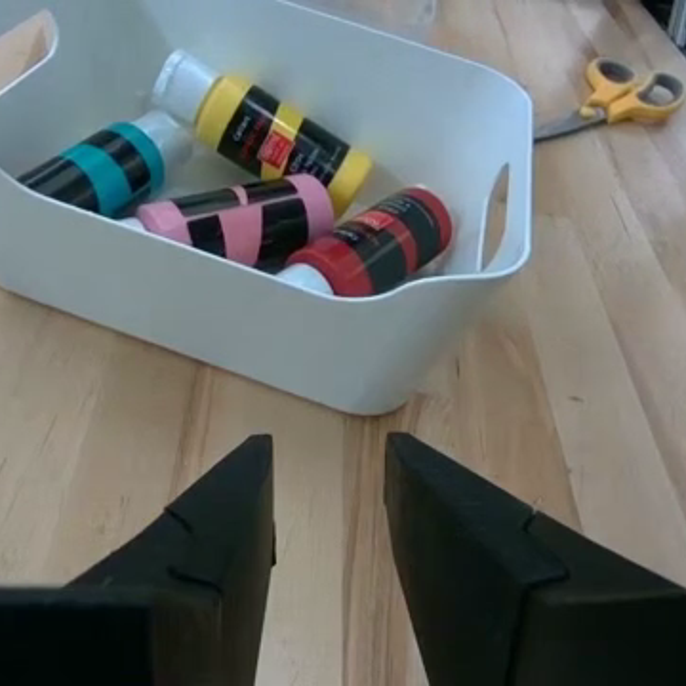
Report the horizontal and vertical correction that brings the gripper in line with the white bin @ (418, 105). [cm] Digits only. Count right and up as positive. 4.9, 6.3
How far should the end effector advance along its axis to be level with the white bin in cm? Digits only. 18.5
